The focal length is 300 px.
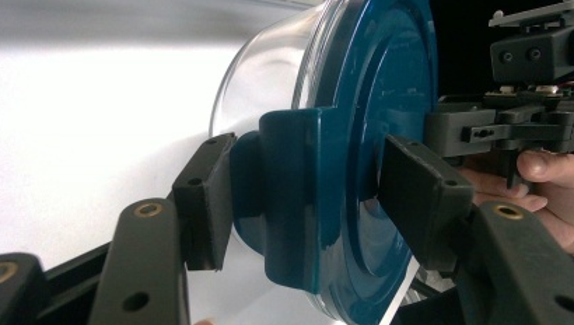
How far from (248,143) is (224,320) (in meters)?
0.103

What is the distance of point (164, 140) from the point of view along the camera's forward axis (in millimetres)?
169

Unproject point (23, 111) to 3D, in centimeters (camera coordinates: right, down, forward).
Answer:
(-11.3, -2.2, 13.0)

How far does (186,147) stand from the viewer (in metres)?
0.176

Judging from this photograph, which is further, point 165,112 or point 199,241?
point 165,112

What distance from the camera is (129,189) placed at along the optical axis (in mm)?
147

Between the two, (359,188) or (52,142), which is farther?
(52,142)

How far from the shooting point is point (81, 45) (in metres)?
0.157

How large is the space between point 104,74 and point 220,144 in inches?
4.03

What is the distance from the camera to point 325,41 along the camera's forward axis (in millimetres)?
96

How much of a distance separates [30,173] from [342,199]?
4.93 inches

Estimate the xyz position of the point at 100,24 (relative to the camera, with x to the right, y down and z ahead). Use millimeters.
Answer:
(-103, -76, 168)

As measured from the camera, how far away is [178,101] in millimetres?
185

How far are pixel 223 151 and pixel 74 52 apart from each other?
117mm

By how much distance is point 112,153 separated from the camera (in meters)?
0.148

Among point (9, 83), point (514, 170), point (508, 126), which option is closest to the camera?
point (9, 83)

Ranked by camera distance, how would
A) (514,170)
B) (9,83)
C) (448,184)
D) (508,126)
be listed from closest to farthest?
(448,184) → (9,83) → (508,126) → (514,170)

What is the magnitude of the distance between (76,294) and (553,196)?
0.951 feet

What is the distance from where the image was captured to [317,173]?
8.4 centimetres

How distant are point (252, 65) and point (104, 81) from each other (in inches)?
3.11

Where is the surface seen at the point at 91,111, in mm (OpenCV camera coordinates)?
(-96, -25, 149)

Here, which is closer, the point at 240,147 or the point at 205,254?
the point at 205,254

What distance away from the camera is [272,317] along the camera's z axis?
172 mm
